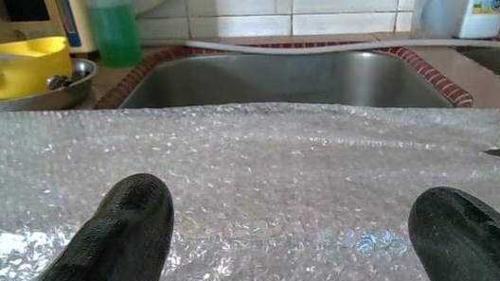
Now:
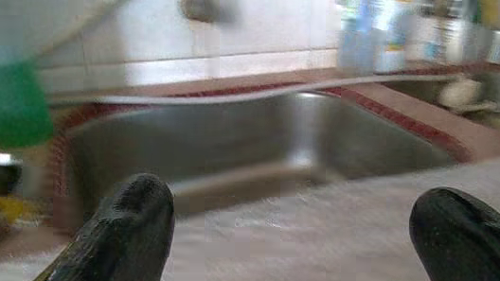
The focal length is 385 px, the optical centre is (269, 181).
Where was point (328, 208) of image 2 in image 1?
[260, 115]
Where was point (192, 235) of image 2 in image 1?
[157, 116]
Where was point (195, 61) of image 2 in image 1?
[277, 18]
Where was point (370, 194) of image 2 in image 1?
[305, 112]
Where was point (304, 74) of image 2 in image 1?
[379, 35]
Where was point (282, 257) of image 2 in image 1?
[197, 135]
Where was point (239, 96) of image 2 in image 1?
[302, 50]
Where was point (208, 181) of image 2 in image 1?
hidden
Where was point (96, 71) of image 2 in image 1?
[195, 22]
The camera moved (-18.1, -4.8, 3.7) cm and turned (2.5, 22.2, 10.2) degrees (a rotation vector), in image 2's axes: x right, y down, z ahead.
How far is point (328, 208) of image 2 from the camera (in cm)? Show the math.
Same point in image 1: (260, 115)
Lens distortion: small
Corrected for the turn = (260, 115) rotated by (-2.5, -22.2, -10.2) degrees = (91, 144)
Parallax in x = 91 − 328 = -237 px
Pixels from centre = 91 − 269 = -178 px
Depth = (focal length × move right − pixels from centre × move ahead) ÷ parallax = (385 × (-18.1) − (-178) × 3.7) ÷ (-237) = (-6968.5 − (-658.6)) ÷ (-237) = -6309.9 ÷ (-237) = 26.6 cm
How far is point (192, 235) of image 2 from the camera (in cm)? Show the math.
Same point in image 1: (157, 116)
Lens distortion: small
Corrected for the turn = (157, 116) rotated by (-2.5, -22.2, -10.2) degrees = (-46, 161)
Parallax in x = -46 − 192 = -238 px
Pixels from centre = -46 − 269 = -315 px
Depth = (focal length × move right − pixels from centre × move ahead) ÷ parallax = (385 × (-18.1) − (-315) × 3.7) ÷ (-238) = (-6968.5 − (-1165.5)) ÷ (-238) = -5803 ÷ (-238) = 24.4 cm
